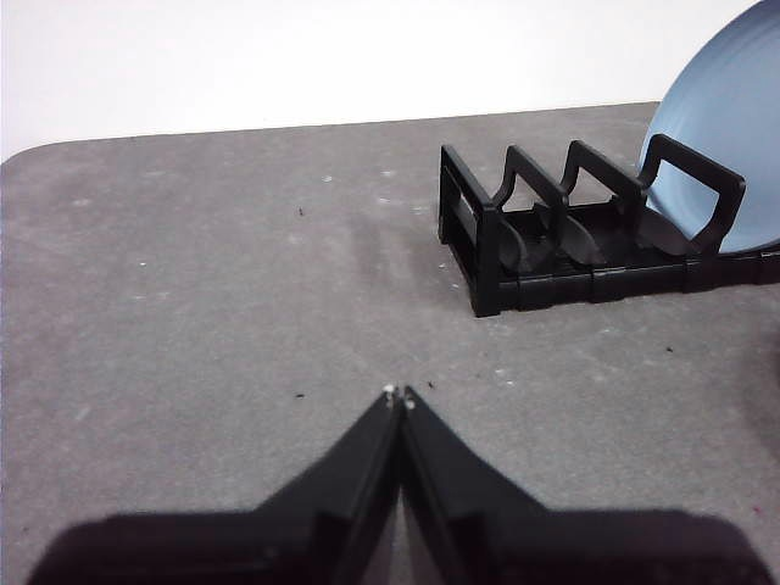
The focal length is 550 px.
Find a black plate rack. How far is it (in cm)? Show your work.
Position in the image: (553, 252)
Edge pixels: (439, 232), (734, 216)
Span in pixels = √((734 − 439)² + (232 − 216)²) = 295 px
Real span ≈ 20.8 cm
Distance = focal length × real span ÷ span in pixels = 550 × 20.8 ÷ 295 = 38.8 cm
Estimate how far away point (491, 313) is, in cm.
37.0
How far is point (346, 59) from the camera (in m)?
0.732
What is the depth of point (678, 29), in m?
0.784
